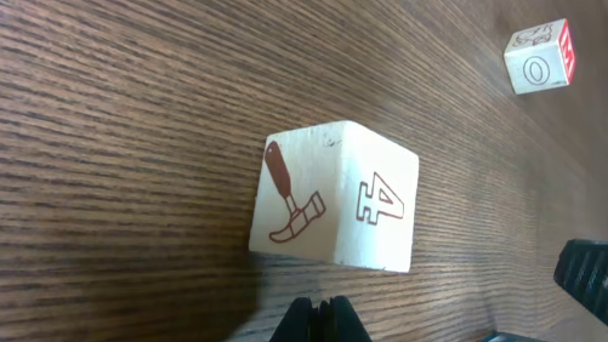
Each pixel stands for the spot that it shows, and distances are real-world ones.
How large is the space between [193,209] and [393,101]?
0.09m

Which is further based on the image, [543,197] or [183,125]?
[543,197]

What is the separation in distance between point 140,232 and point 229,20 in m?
0.06

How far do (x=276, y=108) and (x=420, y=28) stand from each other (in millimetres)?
92

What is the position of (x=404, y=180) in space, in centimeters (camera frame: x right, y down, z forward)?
(2.5, 0.2, 9.7)

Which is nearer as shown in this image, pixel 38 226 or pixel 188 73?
pixel 38 226

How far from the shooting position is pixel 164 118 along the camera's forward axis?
0.287 ft

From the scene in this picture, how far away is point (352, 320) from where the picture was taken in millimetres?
78

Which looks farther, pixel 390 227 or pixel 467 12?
pixel 467 12

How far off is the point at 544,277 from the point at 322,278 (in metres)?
0.23

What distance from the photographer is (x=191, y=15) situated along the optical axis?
9.3cm

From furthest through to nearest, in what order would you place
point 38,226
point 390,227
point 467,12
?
point 467,12, point 390,227, point 38,226

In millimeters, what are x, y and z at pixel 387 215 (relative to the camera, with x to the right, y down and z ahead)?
(20, 10, 91)

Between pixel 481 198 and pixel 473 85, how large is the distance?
59mm

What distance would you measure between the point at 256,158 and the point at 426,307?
102mm

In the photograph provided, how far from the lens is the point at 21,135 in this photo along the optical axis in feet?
0.23

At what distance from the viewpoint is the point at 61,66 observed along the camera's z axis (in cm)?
7.5

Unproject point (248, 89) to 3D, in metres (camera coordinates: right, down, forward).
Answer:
(-0.014, -0.021, 0.103)

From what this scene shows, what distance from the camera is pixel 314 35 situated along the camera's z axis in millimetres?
121

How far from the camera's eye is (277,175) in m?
0.10

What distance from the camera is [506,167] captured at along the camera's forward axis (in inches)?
8.96

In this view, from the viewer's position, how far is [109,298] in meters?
0.08

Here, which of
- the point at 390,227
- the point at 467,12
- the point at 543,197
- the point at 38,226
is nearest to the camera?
the point at 38,226
